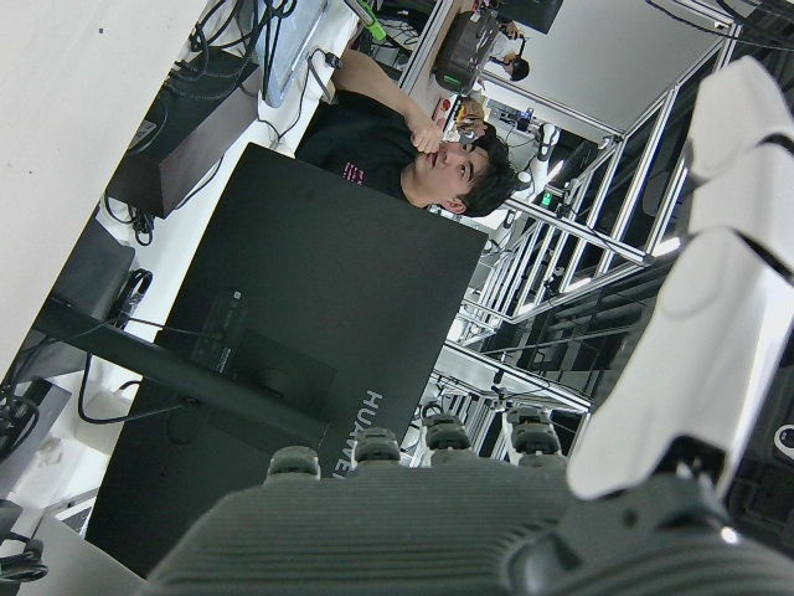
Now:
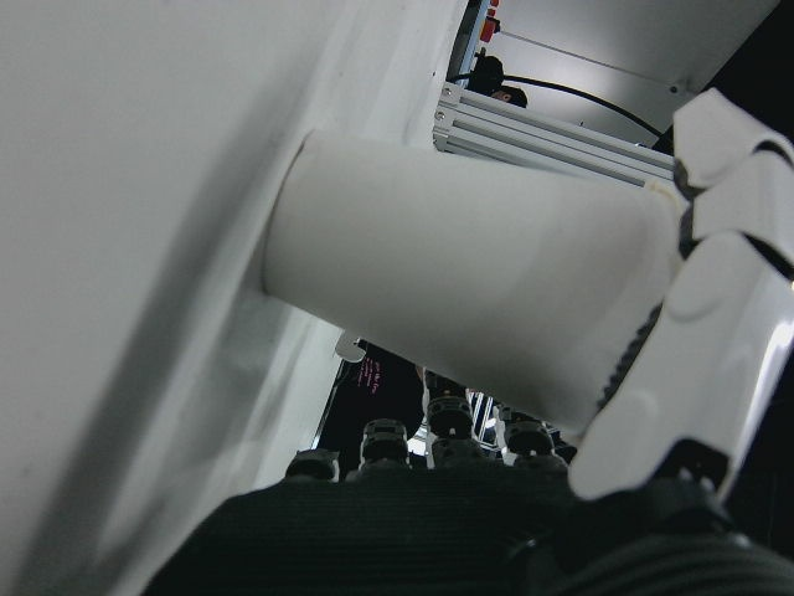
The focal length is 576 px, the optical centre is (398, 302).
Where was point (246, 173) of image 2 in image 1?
out of view
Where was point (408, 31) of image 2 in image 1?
out of view
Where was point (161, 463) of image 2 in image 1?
out of view
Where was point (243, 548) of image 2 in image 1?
on the gripper
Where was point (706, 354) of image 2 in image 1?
moved
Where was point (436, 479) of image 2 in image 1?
on the gripper
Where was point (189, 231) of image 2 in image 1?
out of view
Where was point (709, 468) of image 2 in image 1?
on the gripper
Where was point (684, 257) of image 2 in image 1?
on the gripper
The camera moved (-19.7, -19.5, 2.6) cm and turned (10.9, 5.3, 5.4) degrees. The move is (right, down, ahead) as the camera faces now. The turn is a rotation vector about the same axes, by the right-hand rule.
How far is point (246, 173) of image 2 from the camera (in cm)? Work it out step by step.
In image 1: out of view, so can't triangulate
Depth by eye ~ 12.3 cm
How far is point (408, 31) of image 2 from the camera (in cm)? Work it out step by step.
In image 1: out of view, so can't triangulate
Depth by eye ~ 29.2 cm
